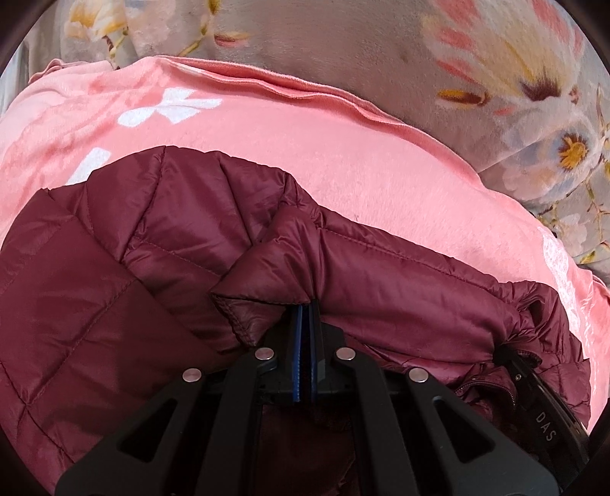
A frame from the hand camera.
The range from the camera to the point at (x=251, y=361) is 7.2 cm.
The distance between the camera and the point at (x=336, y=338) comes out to 9.2 cm.
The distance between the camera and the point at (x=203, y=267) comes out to 11.8 cm.
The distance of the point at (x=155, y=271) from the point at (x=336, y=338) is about 9.2 cm.
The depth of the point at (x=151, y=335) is 8.5 cm.
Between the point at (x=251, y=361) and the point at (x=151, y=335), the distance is 5.3 cm.
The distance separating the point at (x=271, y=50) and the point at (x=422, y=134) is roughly 19.8 cm.
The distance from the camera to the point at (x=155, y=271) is 10.0 cm.
